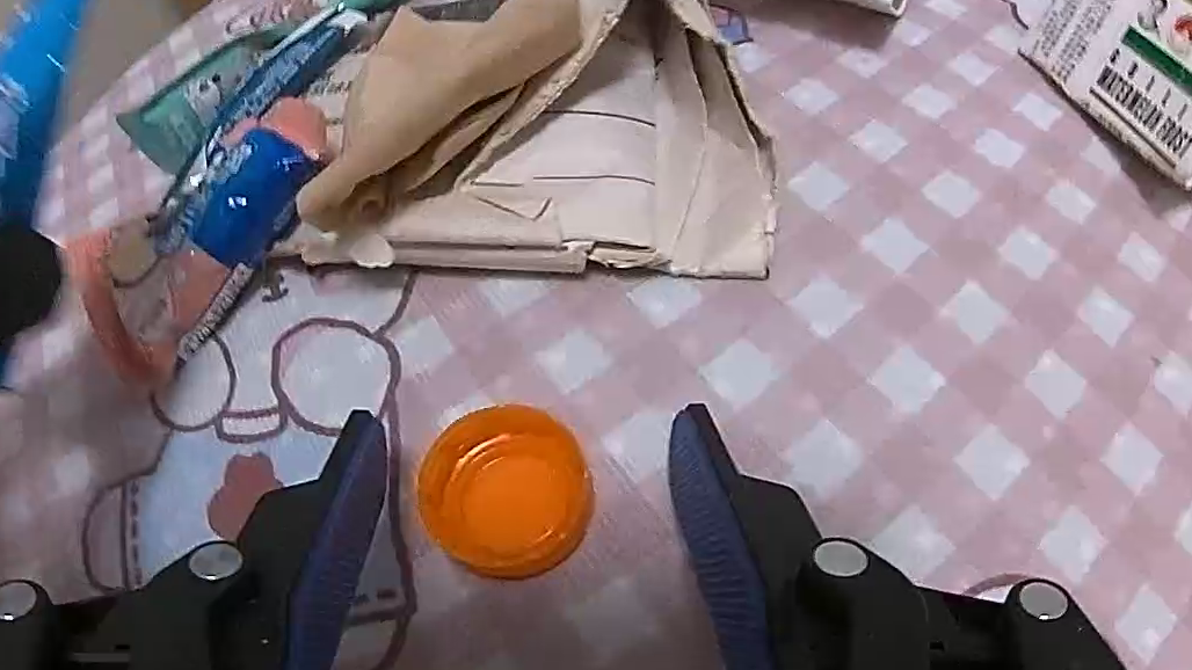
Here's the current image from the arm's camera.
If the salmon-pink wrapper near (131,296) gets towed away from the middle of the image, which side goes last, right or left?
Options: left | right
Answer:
right
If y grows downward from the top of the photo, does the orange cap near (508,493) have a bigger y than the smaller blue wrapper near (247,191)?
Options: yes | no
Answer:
yes
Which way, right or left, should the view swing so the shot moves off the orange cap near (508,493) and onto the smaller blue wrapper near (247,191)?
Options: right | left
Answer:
left
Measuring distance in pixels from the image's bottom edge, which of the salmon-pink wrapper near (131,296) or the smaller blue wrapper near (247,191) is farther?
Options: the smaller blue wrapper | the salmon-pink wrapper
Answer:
the smaller blue wrapper
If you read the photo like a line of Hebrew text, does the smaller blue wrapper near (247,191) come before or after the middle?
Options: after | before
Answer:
after
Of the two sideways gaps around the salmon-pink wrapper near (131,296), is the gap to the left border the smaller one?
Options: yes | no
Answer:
yes
